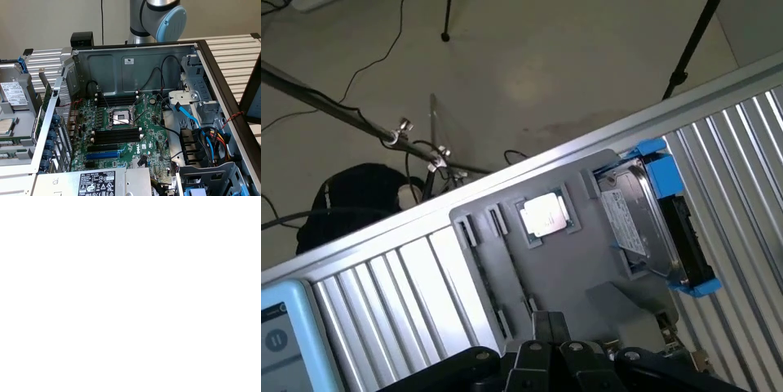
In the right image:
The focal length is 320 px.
Measured across, the square silver processor located at (546, 216) comes to 5.0 centimeters.
The square silver processor located at (546, 216) sits 35.8 centimeters from the camera.
Between the hard drive located at (638, 225) and the grey parts tray located at (586, 260), the one that comes first in depth is the hard drive.
The camera depth at the ribbed metal table located at (383, 287) is 37.6 centimeters.
